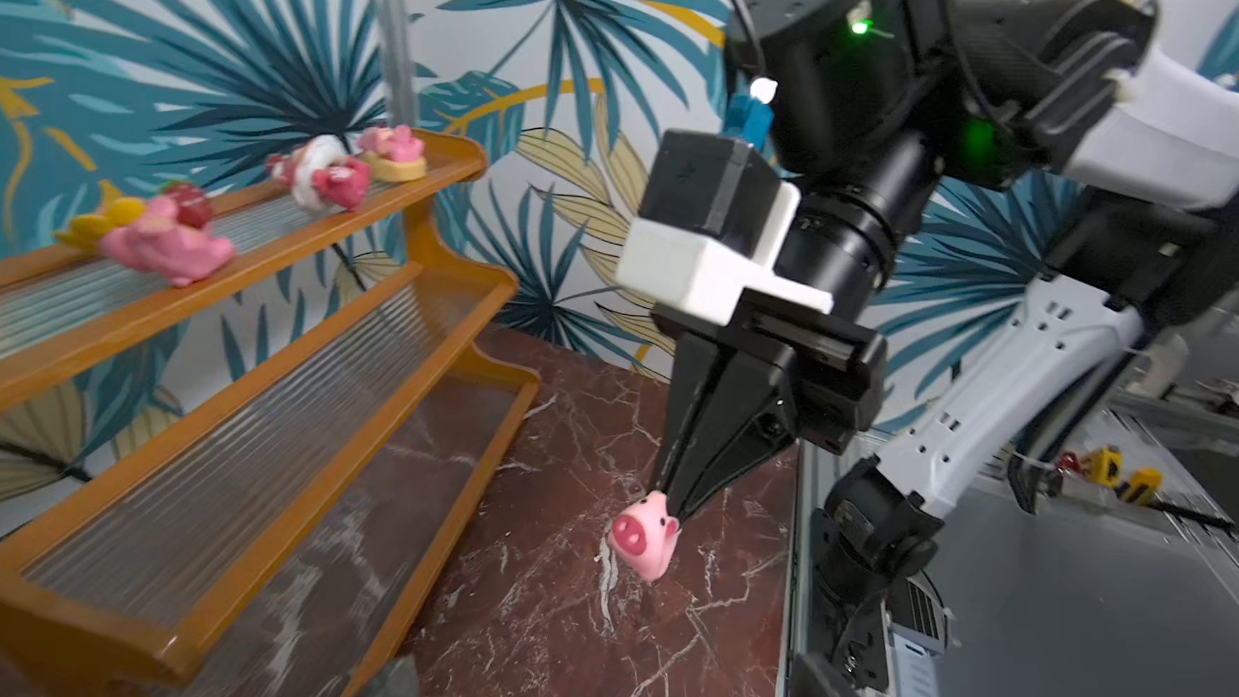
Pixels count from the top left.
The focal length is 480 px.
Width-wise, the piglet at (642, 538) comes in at 1.1 inches.
